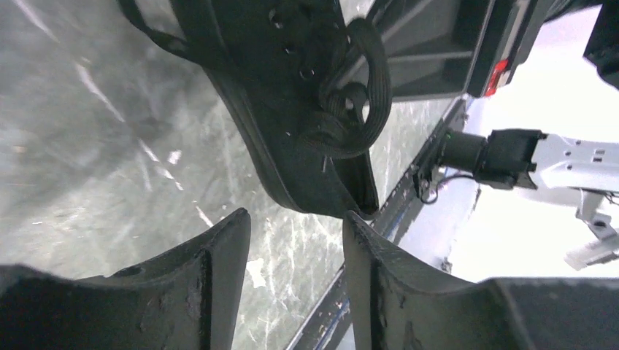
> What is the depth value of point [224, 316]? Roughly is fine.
4 in
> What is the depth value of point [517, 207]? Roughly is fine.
40 in
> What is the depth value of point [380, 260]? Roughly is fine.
3 in
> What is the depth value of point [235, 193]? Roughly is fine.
9 in
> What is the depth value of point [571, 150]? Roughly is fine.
15 in
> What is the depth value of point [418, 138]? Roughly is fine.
18 in
